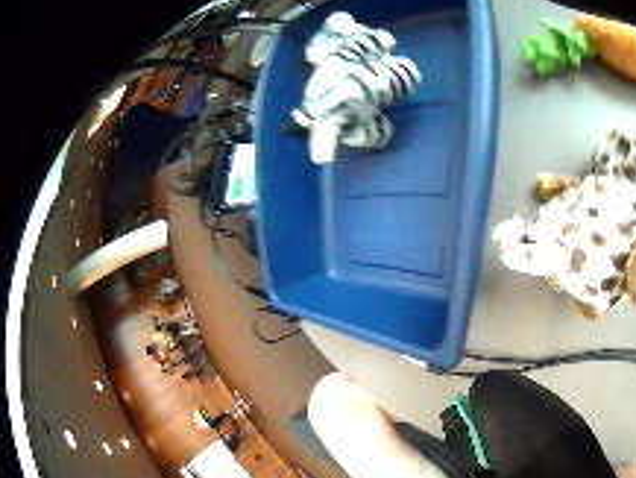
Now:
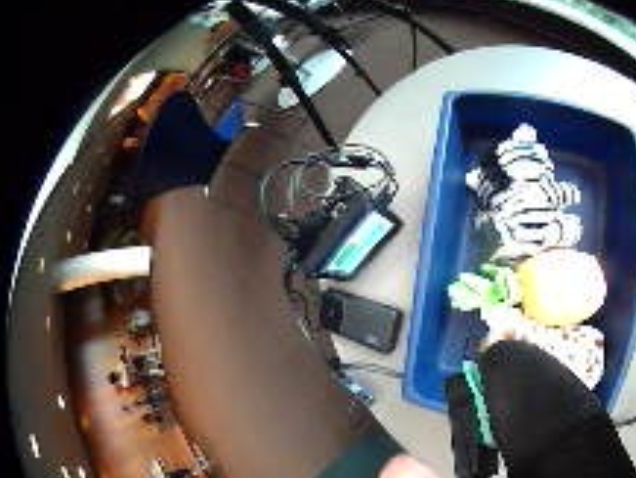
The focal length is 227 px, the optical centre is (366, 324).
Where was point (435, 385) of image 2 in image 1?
[315, 294]
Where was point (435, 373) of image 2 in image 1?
[326, 288]
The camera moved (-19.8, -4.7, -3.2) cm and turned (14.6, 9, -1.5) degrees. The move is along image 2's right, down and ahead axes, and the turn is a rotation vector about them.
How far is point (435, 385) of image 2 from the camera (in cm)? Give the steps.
Same point in image 1: (315, 294)
Lens distortion: small
Corrected for the turn = (315, 294) rotated by (-14.6, -9, 1.5) degrees = (276, 350)
Parallax in x = 276 - 435 = -159 px
Pixels from centre = 276 - 366 = -90 px
Depth = (focal length · move right - pixels from centre · move ahead) / parallax = (227 · (-19.8) - (-90) · (-3.2)) / (-159) = (-4494.6 - 288) / (-159) = -4782.6 / (-159) = 30.1 cm
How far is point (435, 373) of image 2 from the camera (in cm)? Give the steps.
Same point in image 1: (326, 288)
Lens distortion: small
Corrected for the turn = (326, 288) rotated by (-14.6, -9, 1.5) degrees = (288, 344)
Parallax in x = 288 - 435 = -147 px
Pixels from centre = 288 - 366 = -78 px
Depth = (focal length · move right - pixels from centre · move ahead) / parallax = (227 · (-19.8) - (-78) · (-3.2)) / (-147) = (-4494.6 - 249.6) / (-147) = -4744.2 / (-147) = 32.3 cm
